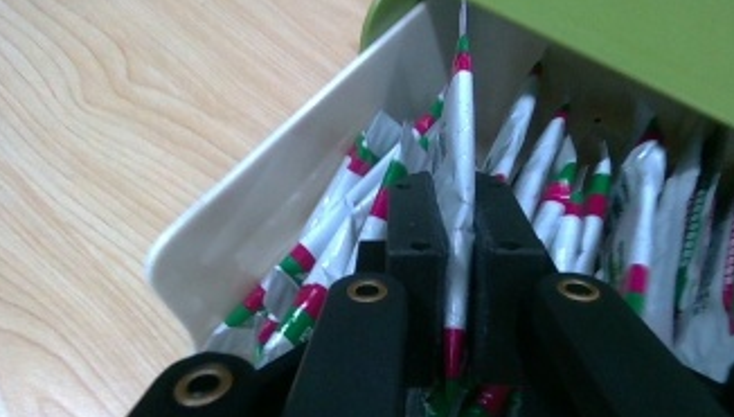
distance camera the green lid at pixel (696, 25)
(Unit: cm) A rough figure will do. Format: JSON -> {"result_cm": 12}
Say the depth of the spot at pixel (541, 276). (Unit: cm) A rough figure will do. Format: JSON -> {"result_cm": 8}
The spot at pixel (555, 217): more than 20 centimetres from the lens or not? Format: JSON -> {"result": false}
Which is closer: the spot at pixel (66, 339), the white box at pixel (257, 219)? Format: JSON -> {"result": "white box at pixel (257, 219)"}
is the spot at pixel (208, 285) behind the spot at pixel (100, 264) depth-wise
Format: JSON -> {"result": false}
Depth reading at the spot at pixel (485, 5) (cm)? A rough figure will do. Format: JSON -> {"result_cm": 12}
The spot at pixel (372, 84) — depth (cm)? A rough figure will do. Format: JSON -> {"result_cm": 13}
